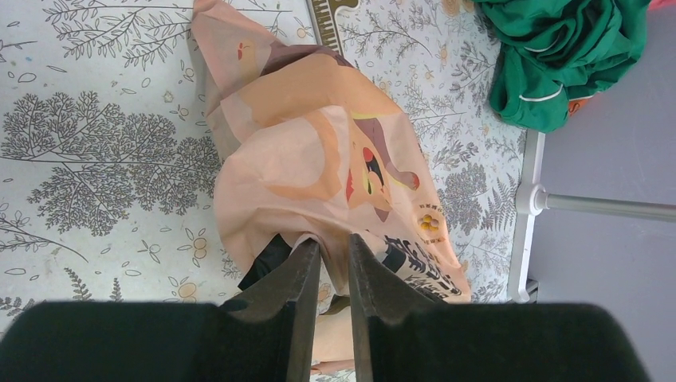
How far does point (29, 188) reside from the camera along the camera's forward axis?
197mm

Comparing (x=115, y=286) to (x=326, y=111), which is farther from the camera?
(x=115, y=286)

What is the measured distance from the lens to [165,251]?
0.248 metres

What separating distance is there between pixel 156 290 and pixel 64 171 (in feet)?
0.328

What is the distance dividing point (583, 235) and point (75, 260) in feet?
2.439

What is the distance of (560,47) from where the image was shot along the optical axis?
458 mm

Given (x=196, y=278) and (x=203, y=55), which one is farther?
(x=196, y=278)

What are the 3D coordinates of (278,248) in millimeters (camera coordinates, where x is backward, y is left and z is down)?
(-146, 26, 23)

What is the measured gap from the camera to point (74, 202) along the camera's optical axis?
21.1 cm

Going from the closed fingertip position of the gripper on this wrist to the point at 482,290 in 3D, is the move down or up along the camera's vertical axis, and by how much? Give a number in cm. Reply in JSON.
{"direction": "down", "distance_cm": 13.9}

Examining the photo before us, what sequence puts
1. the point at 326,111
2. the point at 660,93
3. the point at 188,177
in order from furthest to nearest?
the point at 660,93 > the point at 188,177 > the point at 326,111

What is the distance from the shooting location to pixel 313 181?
0.161 metres

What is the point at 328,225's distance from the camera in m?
0.147

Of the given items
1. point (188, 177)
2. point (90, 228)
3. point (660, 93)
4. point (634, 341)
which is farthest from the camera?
point (634, 341)

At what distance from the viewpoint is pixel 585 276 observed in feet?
2.078

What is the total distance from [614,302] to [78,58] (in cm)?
80.7

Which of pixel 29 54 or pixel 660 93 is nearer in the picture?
pixel 29 54

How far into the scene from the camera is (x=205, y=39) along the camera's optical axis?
0.236m

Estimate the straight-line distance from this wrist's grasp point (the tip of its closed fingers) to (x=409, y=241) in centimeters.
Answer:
6.5

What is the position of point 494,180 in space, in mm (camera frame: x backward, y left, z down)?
(-536, -243, -23)

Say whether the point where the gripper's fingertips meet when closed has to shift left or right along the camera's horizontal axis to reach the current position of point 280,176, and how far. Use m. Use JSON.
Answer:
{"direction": "left", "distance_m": 0.025}

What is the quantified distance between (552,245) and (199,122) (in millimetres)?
687

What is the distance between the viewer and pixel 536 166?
58.8cm

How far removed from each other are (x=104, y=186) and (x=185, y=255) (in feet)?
0.239

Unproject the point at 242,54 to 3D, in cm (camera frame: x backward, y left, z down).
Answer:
(-23.6, 6.7, -9.7)

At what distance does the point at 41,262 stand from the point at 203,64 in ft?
0.539

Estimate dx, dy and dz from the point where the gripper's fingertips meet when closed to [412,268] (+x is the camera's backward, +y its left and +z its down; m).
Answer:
(-0.034, -0.041, 0.021)
